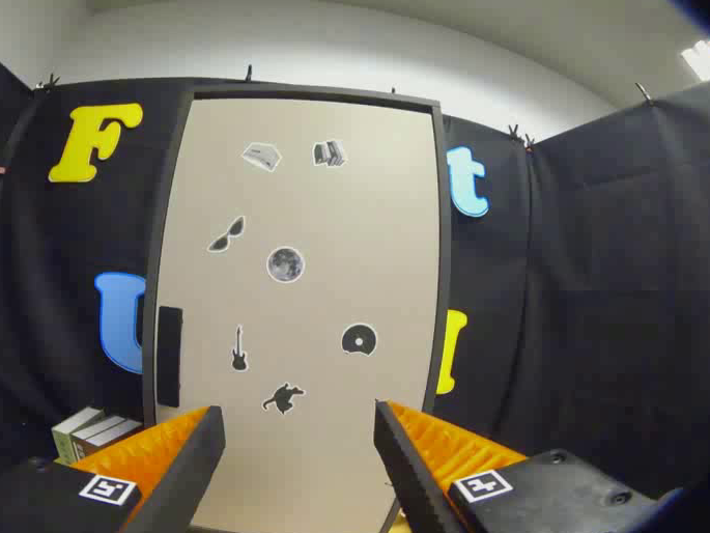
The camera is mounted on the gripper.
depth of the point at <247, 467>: 34.6 cm
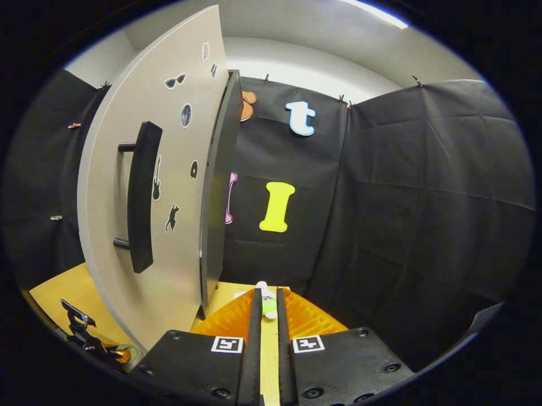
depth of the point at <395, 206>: 66.6 cm
